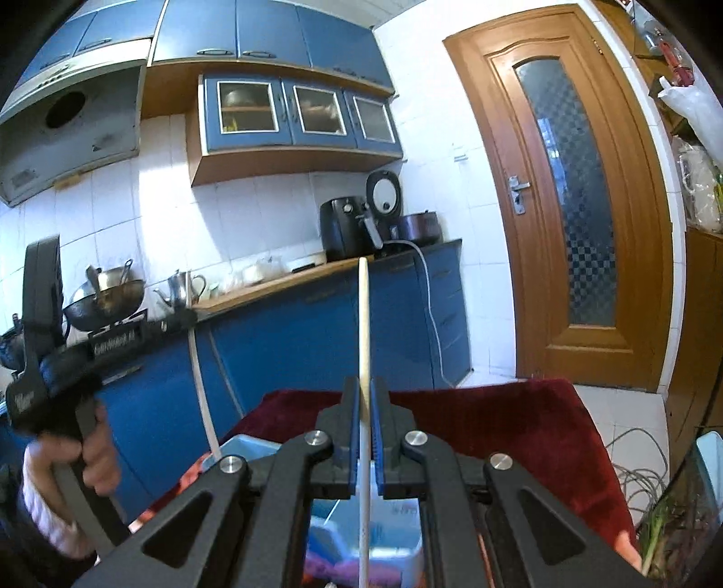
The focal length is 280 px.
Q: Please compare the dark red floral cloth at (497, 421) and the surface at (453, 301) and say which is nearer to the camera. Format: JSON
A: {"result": "dark red floral cloth at (497, 421)"}
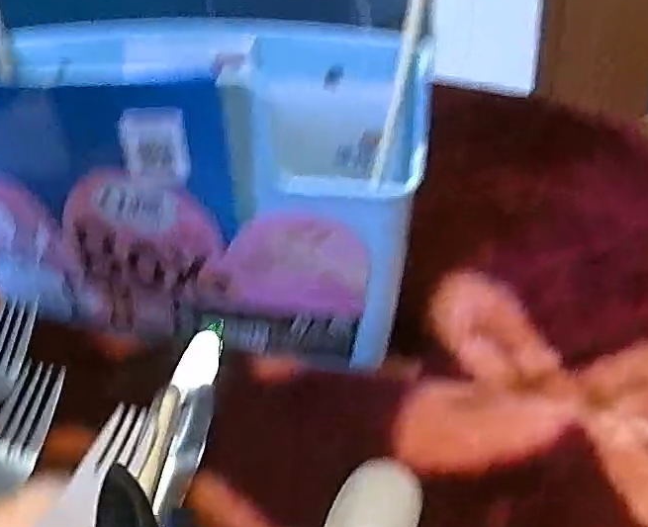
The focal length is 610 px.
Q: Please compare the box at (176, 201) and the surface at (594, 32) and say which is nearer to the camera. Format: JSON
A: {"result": "box at (176, 201)"}
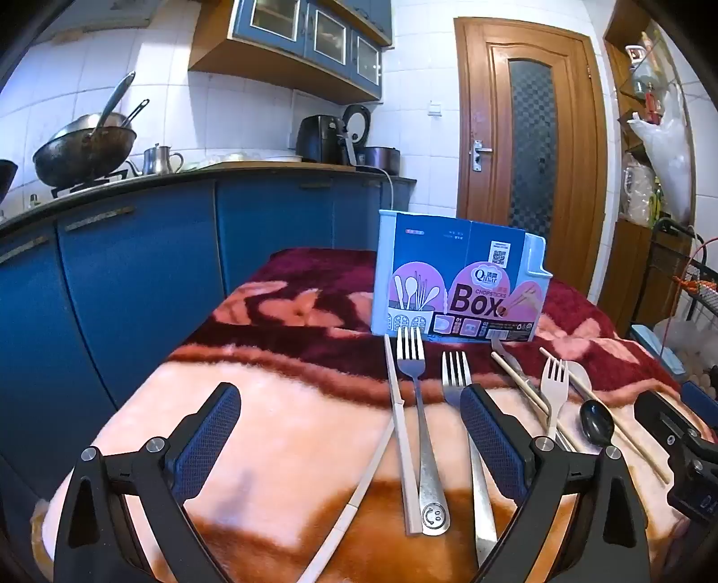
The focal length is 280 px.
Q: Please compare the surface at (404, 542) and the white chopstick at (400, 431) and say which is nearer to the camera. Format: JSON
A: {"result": "surface at (404, 542)"}
